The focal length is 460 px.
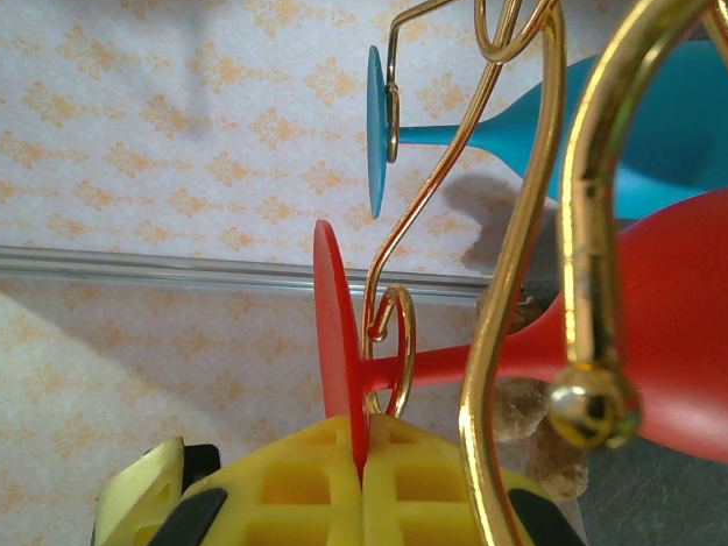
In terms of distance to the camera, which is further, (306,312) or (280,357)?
(306,312)

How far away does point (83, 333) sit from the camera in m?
0.680

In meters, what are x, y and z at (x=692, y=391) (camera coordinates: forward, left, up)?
(0.100, -0.073, -0.026)

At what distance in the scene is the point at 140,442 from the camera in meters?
0.609

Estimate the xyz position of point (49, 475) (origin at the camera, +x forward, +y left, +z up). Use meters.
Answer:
(0.575, 0.397, -0.256)

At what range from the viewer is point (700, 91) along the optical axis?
180 mm

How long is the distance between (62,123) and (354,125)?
13.38 inches

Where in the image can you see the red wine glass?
[677,341]

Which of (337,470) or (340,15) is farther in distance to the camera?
(340,15)

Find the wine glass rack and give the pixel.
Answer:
(586,225)

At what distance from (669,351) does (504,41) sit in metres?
0.080

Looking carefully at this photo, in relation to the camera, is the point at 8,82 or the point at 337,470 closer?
the point at 337,470

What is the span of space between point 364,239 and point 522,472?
16.31 inches

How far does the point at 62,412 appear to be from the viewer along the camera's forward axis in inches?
24.29

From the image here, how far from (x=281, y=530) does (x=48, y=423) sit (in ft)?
2.314

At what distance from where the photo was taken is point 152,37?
1.453 ft

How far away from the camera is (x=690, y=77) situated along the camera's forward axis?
0.183m

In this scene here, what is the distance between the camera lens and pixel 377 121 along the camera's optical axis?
18.0cm

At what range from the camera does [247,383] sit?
0.674 meters
